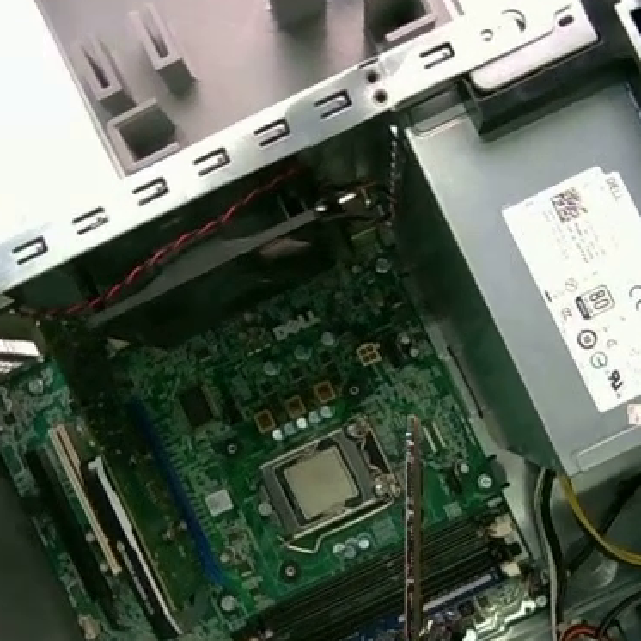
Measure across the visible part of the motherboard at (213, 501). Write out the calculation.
Actual size ≈ 24.4 cm
Opposite edges: (54, 568), (459, 398)
Size in the image = √((459 - 54)² + (568 - 398)²) = 439 px
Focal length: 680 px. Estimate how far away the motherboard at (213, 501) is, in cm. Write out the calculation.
Depth = focal length · actual size / size in the image = 680 · 24.4 / 439 = 37.8 cm
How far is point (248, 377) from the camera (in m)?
0.38
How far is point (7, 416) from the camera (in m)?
0.38
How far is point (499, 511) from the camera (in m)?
0.37
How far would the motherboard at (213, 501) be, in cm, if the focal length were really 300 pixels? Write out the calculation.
Depth = focal length · actual size / size in the image = 300 · 24.4 / 439 = 16.7 cm
